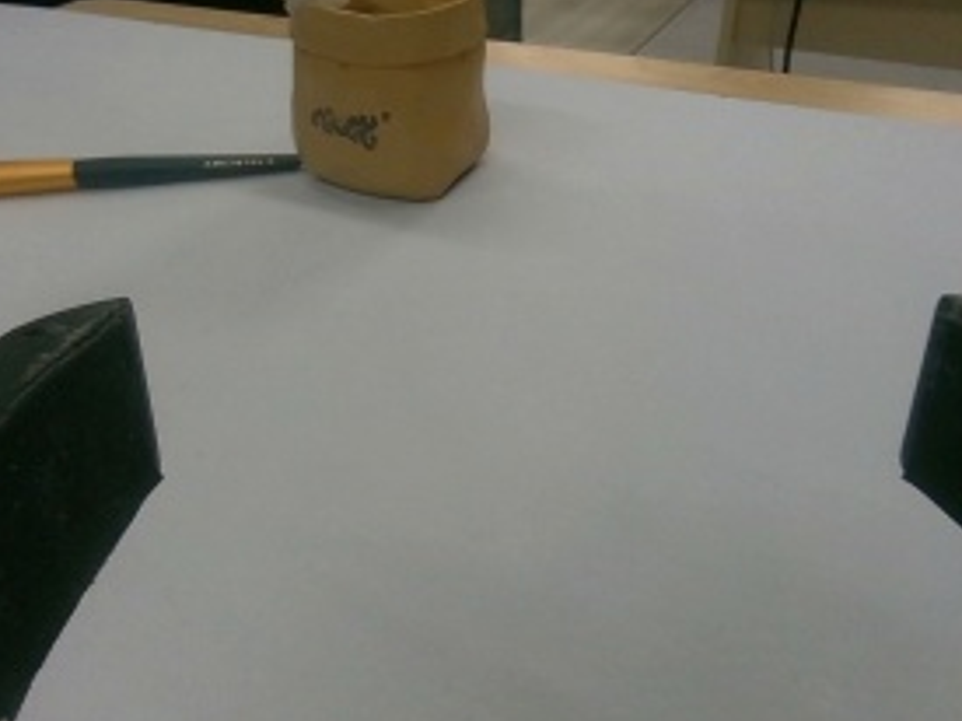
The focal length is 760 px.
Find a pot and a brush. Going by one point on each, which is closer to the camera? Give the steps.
Pot: pixel (390, 89), depth ≈ 29.0 cm
Brush: pixel (92, 169), depth ≈ 34.2 cm
Depths: 29.0 < 34.2
Answer: pot
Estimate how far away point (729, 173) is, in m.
0.316
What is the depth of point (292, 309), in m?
0.263
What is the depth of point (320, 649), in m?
0.165
